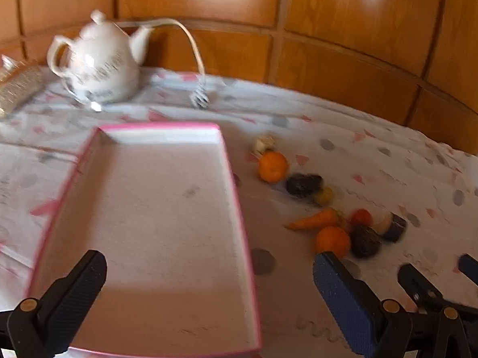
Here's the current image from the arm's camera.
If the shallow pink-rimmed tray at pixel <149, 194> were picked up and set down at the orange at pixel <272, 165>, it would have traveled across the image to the right.
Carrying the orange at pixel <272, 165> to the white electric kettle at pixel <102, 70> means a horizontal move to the left in the frame.
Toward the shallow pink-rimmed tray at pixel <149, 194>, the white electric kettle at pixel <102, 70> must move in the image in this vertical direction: down.
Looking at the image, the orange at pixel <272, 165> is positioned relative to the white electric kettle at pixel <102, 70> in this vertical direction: down.
